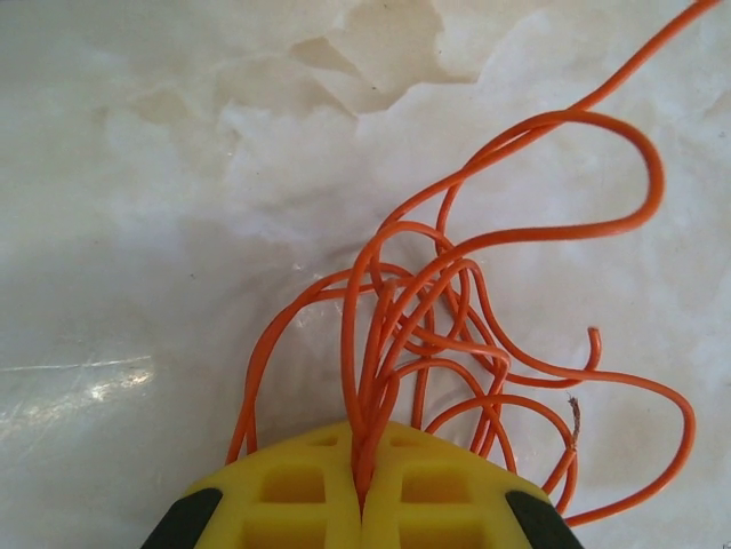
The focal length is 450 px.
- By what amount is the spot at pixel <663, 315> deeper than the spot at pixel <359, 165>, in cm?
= 2.1
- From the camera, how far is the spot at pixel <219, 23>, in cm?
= 9.5
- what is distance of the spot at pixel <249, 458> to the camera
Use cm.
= 7.4
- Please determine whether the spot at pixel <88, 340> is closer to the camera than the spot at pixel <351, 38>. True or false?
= true
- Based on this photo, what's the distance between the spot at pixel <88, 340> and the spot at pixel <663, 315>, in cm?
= 14.0
